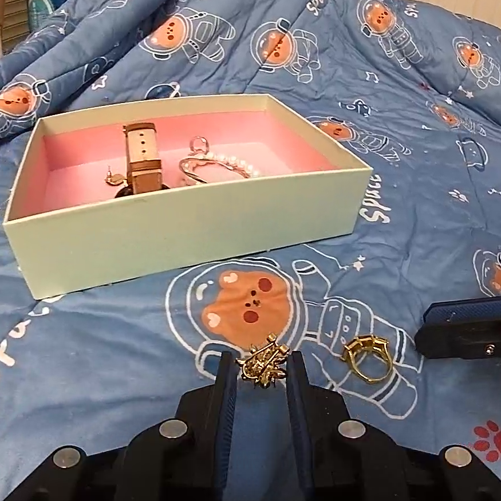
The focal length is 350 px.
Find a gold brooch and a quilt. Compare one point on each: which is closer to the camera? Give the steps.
Gold brooch: at (263, 365), depth ≈ 12.8 cm
Quilt: at (432, 158), depth ≈ 34.5 cm
Depths: 12.8 < 34.5
Answer: gold brooch
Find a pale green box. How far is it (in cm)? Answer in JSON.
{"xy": [180, 221], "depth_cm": 16.5}
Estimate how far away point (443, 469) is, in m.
0.062
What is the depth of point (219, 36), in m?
0.366
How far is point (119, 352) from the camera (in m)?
0.142
